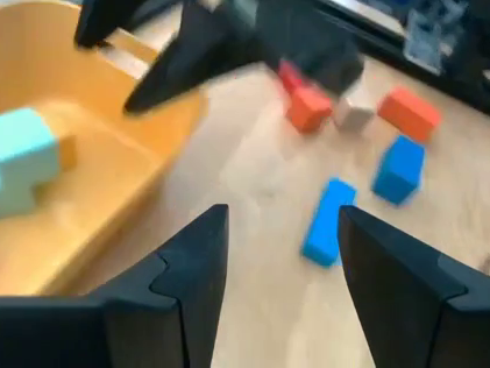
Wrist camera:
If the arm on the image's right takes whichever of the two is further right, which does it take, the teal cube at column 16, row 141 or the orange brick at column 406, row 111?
the orange brick
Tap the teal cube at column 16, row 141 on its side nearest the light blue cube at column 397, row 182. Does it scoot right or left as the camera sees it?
left
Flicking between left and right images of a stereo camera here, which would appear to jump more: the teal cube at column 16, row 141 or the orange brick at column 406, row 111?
the teal cube
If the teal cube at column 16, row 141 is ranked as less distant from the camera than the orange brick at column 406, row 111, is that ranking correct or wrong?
correct
